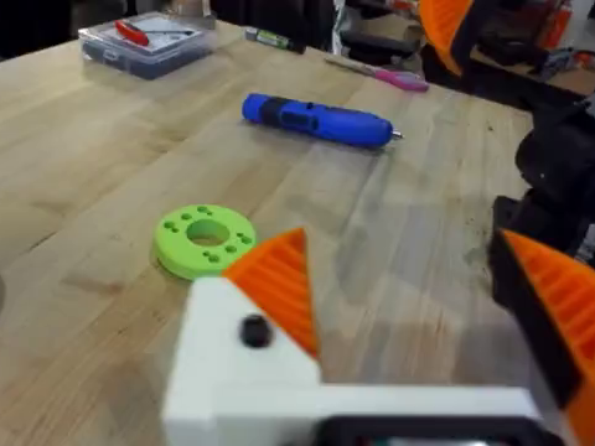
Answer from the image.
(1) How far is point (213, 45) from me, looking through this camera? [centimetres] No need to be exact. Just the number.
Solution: 84
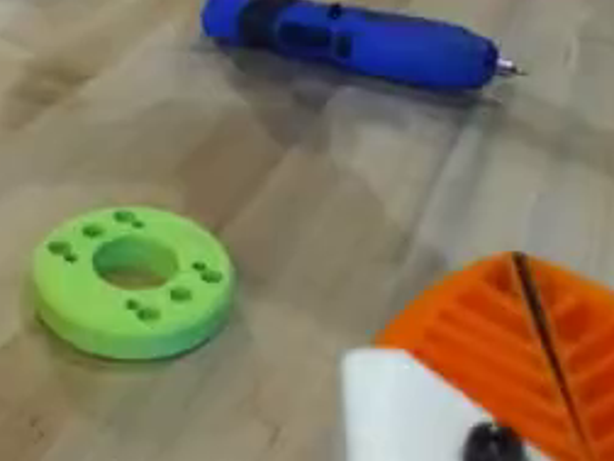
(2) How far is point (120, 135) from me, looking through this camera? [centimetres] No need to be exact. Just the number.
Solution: 52
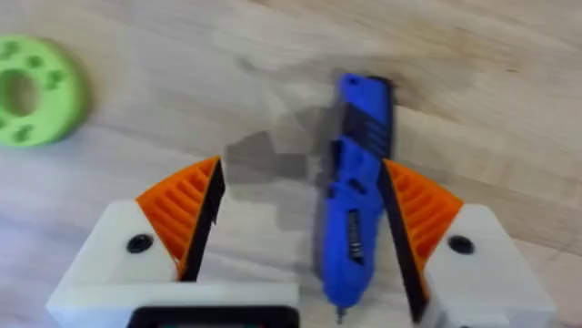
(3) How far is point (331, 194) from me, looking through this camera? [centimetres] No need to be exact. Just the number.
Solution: 29
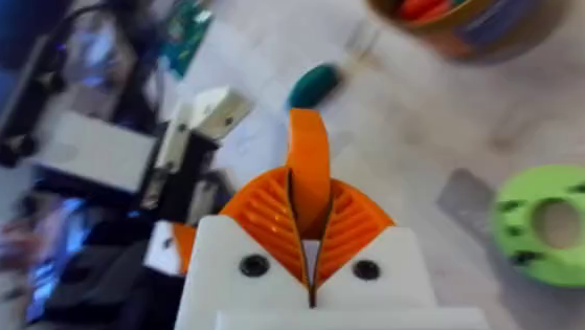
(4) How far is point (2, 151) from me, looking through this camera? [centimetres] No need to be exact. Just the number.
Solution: 32
